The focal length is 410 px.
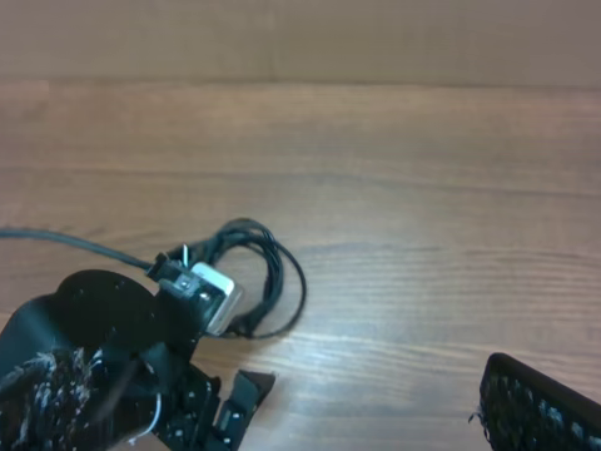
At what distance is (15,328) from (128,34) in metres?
0.509

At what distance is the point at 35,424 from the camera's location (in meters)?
0.075

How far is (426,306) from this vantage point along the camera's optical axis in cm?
50.1

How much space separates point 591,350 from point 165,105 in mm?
654

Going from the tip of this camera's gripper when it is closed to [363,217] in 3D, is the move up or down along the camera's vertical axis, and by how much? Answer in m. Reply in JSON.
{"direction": "up", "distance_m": 0.045}

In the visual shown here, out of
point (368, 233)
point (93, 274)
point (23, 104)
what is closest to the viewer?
point (93, 274)

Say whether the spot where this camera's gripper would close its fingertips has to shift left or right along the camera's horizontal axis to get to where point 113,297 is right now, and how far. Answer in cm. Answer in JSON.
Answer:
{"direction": "left", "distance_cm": 9.9}

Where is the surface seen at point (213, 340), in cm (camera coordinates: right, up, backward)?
(-10.7, -14.0, -49.4)

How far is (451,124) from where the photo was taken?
591 millimetres

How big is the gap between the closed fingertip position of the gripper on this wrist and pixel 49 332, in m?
0.135

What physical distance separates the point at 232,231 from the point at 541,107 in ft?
1.568

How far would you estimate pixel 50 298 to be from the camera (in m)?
0.190

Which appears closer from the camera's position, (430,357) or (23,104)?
(430,357)

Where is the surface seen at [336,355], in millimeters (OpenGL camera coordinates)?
(42, -154, -484)

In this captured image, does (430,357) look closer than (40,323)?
No

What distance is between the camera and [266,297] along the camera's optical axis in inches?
19.94

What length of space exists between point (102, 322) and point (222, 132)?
17.47 inches

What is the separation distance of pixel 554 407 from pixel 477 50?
0.586m

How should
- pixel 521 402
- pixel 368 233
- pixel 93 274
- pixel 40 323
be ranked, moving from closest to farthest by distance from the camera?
1. pixel 521 402
2. pixel 40 323
3. pixel 93 274
4. pixel 368 233

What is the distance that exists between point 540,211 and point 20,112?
78.6cm

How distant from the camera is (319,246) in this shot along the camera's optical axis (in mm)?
533

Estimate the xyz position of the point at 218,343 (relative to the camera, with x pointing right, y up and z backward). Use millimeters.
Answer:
(-101, -145, -493)

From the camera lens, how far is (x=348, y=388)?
1.544 feet

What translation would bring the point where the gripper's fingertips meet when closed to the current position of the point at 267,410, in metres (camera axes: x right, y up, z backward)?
(-0.035, -0.178, -0.370)

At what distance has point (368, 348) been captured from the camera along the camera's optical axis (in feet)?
1.592

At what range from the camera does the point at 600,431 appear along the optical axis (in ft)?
0.208

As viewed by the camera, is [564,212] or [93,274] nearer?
[93,274]
